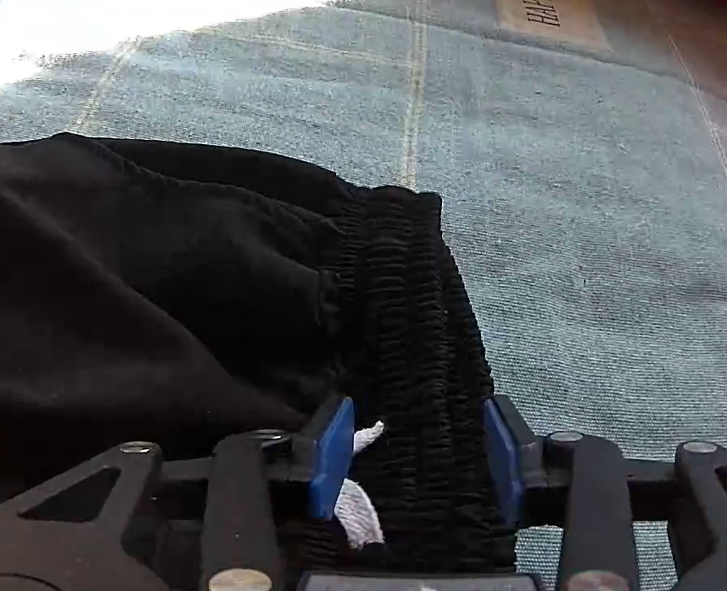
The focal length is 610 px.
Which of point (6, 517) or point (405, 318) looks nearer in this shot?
point (6, 517)

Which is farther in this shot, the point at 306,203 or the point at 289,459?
the point at 306,203

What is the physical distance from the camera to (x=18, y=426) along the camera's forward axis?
0.470 feet

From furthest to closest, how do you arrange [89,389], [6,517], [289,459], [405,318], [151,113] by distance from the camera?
[151,113]
[405,318]
[89,389]
[289,459]
[6,517]

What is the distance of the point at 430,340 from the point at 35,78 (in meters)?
0.256

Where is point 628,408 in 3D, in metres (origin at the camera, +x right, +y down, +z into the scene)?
(0.107, 0.047, 0.227)

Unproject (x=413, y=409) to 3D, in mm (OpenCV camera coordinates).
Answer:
(14, 32, 167)

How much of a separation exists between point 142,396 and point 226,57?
0.214m

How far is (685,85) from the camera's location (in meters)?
0.356

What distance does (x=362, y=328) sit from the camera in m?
0.205

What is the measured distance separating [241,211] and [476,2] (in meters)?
0.248

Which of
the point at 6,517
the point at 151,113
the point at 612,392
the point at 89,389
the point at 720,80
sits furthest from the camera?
the point at 720,80

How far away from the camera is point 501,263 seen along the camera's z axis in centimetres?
25.7

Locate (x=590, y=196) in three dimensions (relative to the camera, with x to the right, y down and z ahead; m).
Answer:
(0.112, -0.049, 0.285)

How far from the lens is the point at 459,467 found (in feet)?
0.511

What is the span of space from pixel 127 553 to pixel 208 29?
0.312m

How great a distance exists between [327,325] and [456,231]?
0.086m

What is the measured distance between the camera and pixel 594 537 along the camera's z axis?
6.4cm

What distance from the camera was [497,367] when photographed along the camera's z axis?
230mm

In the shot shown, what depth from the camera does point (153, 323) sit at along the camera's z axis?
7.44 inches

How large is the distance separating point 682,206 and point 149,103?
0.929ft

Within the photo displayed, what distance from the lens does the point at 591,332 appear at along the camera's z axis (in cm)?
24.4

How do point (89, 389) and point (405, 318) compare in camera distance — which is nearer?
point (89, 389)
